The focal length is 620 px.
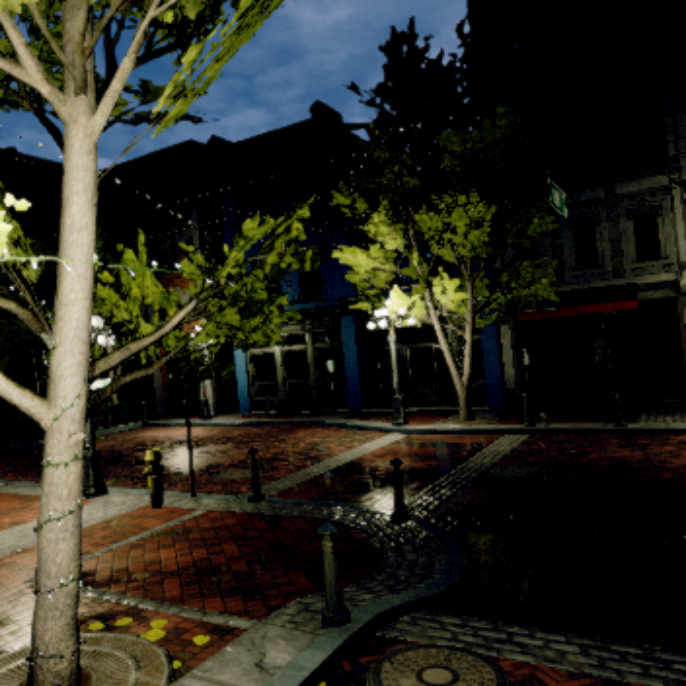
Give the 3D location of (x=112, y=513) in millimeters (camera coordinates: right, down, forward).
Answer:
(-3902, 2835, 10057)

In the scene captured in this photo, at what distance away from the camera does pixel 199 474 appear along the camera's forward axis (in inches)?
540

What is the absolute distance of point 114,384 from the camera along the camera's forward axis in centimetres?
511

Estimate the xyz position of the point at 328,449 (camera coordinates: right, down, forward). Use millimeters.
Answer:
(-498, 2689, 16009)

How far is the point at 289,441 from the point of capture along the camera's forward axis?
17.8m

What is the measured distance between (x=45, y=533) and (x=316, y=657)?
2.33m

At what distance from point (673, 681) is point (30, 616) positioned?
18.6 ft

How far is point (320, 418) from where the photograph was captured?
71.8 feet

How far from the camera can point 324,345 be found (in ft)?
78.1

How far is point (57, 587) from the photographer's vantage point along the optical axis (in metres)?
4.42

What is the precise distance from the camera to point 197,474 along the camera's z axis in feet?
45.0

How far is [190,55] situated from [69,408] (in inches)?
101

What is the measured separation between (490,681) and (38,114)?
563 cm

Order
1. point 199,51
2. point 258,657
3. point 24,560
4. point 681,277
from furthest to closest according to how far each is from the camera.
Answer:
1. point 681,277
2. point 24,560
3. point 258,657
4. point 199,51

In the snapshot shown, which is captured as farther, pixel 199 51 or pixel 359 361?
pixel 359 361

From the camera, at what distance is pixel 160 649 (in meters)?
5.22

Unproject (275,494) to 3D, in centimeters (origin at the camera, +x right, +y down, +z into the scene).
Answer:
(-131, 274, 1136)

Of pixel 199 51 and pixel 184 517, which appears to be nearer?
pixel 199 51

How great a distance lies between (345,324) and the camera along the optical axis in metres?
23.1

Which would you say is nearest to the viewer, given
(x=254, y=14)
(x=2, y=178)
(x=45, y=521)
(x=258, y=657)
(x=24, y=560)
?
(x=45, y=521)

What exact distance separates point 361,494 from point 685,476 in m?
5.23

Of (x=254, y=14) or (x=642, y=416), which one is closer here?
(x=254, y=14)

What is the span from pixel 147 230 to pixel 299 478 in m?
19.0
